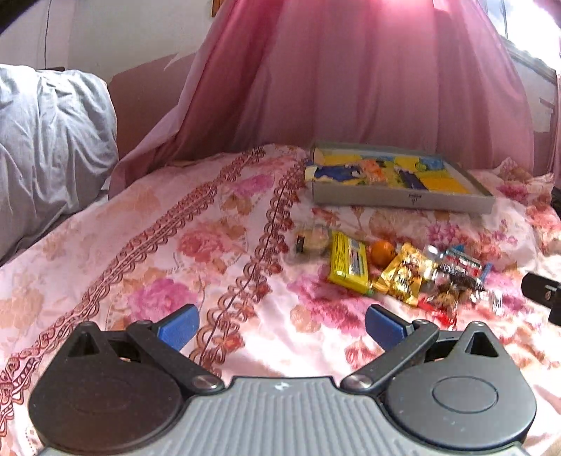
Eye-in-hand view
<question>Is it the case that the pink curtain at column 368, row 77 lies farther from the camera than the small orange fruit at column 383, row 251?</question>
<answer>Yes.</answer>
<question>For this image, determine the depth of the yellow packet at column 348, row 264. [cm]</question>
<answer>Approximately 32.3 centimeters.</answer>
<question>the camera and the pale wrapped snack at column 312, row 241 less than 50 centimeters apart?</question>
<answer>Yes.</answer>
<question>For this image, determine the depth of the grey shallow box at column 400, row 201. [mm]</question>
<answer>Approximately 387 millimeters.</answer>
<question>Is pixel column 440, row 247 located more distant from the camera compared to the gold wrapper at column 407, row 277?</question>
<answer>Yes.</answer>
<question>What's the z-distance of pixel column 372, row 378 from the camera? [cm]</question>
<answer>Approximately 6.1 centimeters.</answer>
